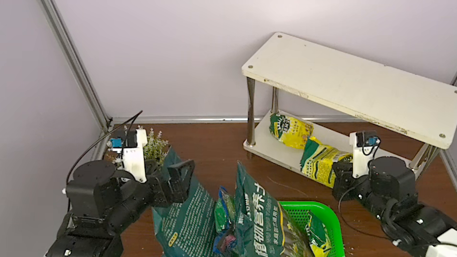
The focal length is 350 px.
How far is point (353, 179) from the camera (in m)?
0.690
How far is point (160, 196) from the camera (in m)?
0.599
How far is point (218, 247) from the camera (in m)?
0.705
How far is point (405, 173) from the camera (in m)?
0.561
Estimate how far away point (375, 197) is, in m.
0.603
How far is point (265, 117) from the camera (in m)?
1.168
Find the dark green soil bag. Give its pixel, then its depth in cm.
(187, 229), 72.6 cm
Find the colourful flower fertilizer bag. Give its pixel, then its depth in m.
(225, 216), 0.782 m
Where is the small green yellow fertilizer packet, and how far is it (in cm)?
(318, 234), 84.9 cm
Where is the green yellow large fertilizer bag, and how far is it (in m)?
(266, 232), 0.726 m
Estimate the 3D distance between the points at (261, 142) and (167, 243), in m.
0.495
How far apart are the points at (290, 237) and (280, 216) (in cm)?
5.1
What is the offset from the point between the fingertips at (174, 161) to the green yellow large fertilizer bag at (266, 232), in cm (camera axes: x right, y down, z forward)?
18.4, 14.9, 3.7
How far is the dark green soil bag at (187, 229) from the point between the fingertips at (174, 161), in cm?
14.8
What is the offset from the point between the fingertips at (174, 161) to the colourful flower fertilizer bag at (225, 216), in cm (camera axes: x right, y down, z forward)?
9.5, 12.6, 9.3
